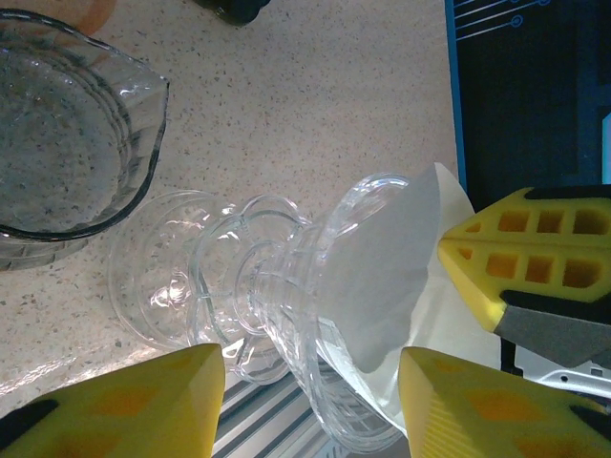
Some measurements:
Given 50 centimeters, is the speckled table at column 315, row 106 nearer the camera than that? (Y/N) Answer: Y
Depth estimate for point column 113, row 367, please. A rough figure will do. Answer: 23 centimeters
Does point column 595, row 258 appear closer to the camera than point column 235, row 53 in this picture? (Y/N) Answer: Y
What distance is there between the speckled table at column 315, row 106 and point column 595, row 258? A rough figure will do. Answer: 30 centimeters
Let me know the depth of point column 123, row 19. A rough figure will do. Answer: 23 centimeters
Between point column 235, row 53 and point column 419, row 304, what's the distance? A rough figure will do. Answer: 27 centimeters
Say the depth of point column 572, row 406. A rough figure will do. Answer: 6 centimeters
